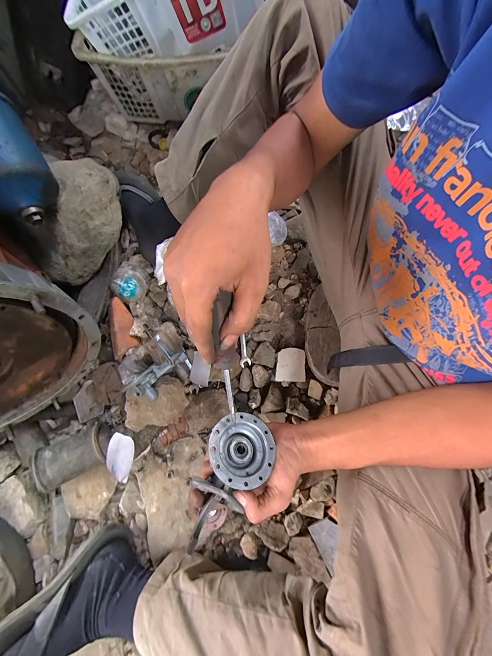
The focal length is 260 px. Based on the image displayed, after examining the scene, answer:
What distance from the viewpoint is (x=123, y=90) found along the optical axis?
53.6 cm

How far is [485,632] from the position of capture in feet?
0.755

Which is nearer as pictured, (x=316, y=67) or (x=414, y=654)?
(x=414, y=654)

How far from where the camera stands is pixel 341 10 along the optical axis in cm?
31.2

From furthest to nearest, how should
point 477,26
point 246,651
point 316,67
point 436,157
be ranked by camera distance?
1. point 316,67
2. point 246,651
3. point 436,157
4. point 477,26

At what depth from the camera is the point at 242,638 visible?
0.302 metres

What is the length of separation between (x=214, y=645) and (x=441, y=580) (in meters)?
0.268

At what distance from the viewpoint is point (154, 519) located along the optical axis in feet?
1.605

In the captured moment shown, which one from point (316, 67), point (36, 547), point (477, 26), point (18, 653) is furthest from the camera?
point (36, 547)

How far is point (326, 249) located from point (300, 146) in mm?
161

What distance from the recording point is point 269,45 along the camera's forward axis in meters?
0.342

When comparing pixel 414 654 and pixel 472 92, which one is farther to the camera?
pixel 414 654

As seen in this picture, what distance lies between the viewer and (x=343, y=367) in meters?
0.406

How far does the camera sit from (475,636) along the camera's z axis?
0.749 feet

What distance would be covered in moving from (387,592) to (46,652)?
0.477 metres

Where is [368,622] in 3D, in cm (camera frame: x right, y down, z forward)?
(11.4, 27.4, 24.6)

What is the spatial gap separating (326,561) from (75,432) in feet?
1.772

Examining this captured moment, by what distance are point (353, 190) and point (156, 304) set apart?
1.456ft

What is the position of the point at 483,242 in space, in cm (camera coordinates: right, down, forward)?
(19.3, -6.9, 21.5)

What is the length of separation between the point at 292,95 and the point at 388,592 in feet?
1.969

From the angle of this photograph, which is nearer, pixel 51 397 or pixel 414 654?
pixel 414 654

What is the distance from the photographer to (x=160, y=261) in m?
0.527

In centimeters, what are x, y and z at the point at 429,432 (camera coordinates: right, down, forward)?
(19.3, 11.0, 27.8)
